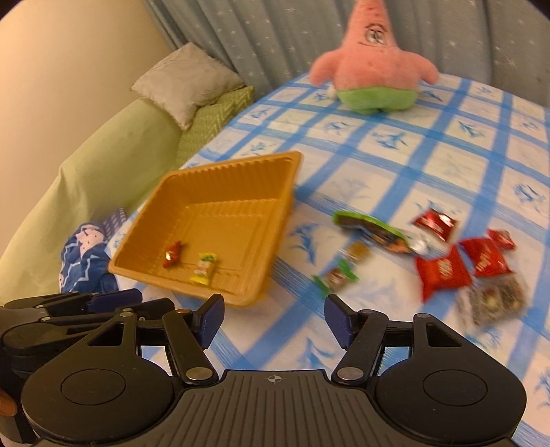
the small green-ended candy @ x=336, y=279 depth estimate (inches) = 10
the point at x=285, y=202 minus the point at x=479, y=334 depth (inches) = 4
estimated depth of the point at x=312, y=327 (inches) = 10
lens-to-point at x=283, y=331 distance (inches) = 10
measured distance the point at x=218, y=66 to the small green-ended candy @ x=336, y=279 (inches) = 52
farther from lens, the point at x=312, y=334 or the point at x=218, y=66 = point at x=218, y=66
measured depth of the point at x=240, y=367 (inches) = 10
